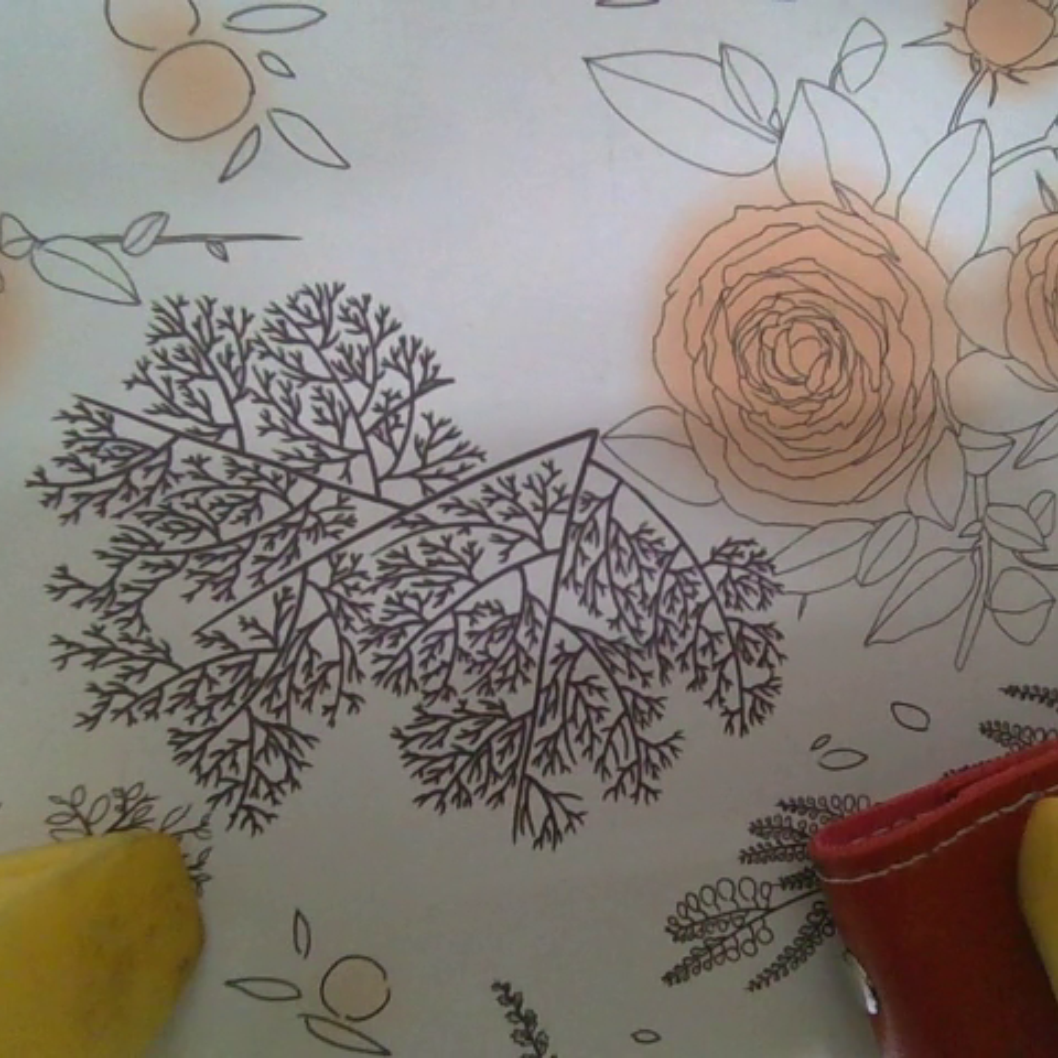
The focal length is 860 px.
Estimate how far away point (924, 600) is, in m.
0.11
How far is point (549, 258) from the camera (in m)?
0.10
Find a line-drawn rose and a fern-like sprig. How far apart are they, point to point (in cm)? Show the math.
Line-drawn rose: pixel (801, 353), depth ≈ 10.6 cm
Fern-like sprig: pixel (393, 596), depth ≈ 9.7 cm
Difference across the image ≈ 5.7 cm
Depth difference = 10.6 − 9.7 = 0.9 cm
Straight-line distance = √(difference across the image² + depth difference²) = √(5.7² + 0.9²) = 5.8 cm
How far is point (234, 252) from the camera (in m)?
0.10
